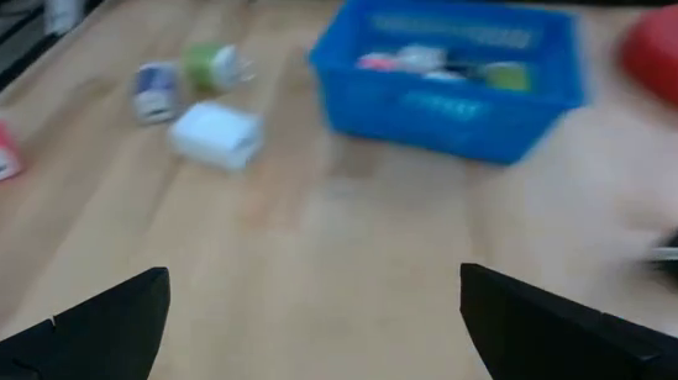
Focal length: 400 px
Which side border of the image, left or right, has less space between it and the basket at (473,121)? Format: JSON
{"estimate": "right"}
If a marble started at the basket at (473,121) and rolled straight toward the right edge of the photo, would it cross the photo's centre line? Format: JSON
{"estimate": "no"}
